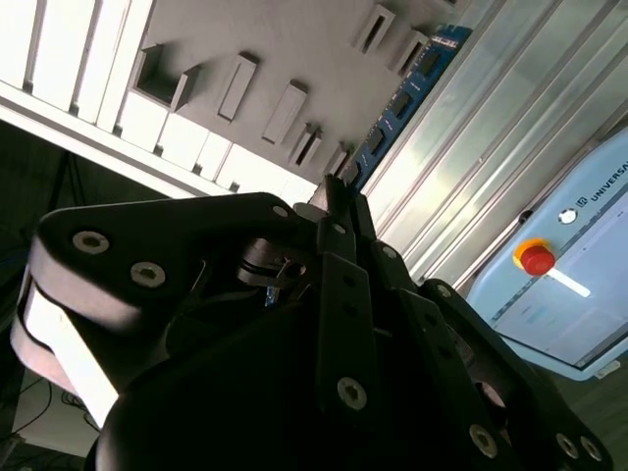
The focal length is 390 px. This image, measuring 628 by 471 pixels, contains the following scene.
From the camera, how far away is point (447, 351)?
3.50 inches

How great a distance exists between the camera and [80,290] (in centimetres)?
6.8

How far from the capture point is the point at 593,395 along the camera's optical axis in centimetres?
198.2

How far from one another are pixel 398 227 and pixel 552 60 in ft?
0.662

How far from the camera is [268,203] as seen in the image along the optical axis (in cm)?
11.8

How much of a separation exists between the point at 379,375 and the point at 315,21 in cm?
30.6

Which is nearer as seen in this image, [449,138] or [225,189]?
[449,138]

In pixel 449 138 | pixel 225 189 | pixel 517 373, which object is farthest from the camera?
pixel 225 189

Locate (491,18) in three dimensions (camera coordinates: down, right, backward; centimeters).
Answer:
(-17.4, 14.5, -31.3)

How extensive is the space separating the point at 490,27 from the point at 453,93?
56 millimetres

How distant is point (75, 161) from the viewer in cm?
116.6

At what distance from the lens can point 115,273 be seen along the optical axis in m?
0.070

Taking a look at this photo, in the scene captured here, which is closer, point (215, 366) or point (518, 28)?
point (215, 366)

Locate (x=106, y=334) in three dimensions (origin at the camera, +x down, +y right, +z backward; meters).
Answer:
(0.019, -0.038, -0.071)

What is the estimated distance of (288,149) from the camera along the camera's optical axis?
0.364m

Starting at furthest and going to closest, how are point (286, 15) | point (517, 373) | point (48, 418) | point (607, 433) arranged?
point (607, 433), point (48, 418), point (286, 15), point (517, 373)

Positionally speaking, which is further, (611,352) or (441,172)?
(611,352)

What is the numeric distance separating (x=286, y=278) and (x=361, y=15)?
272 mm

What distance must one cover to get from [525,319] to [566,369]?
0.376ft

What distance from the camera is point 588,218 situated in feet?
1.225

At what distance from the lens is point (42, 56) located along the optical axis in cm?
32.8

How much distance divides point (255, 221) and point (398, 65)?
25.2 centimetres

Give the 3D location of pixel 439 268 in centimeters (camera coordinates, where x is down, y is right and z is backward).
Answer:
(4.1, 14.4, -44.3)
